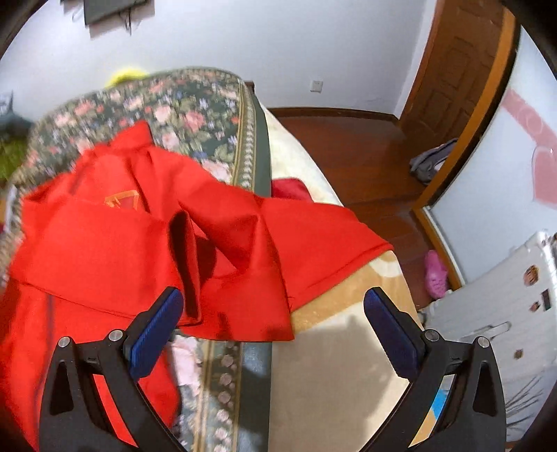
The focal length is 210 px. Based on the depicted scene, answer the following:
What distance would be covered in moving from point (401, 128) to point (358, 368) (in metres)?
1.977

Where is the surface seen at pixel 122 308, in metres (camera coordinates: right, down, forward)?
(-0.148, 0.078, 0.162)

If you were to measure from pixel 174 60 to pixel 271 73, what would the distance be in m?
0.607

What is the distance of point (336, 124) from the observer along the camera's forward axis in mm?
1374

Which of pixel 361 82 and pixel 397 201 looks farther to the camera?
pixel 361 82

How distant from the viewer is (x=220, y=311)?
0.607 ft

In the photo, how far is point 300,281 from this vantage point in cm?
20.9

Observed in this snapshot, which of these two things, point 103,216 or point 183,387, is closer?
point 183,387

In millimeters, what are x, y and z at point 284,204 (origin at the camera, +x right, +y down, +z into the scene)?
(16, -31, 270)

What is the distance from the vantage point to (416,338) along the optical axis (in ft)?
0.197

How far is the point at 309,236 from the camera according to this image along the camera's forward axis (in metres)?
0.243

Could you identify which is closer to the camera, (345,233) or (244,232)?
(244,232)

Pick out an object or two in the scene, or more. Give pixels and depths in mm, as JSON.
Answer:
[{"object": "cream blanket", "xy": [334, 351], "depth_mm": 172}]

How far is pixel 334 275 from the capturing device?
21.2cm

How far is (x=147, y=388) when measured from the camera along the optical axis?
0.402 feet

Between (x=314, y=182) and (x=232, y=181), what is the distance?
149 mm

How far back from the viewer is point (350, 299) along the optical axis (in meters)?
0.199

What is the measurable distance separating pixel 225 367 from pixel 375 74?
1866 millimetres
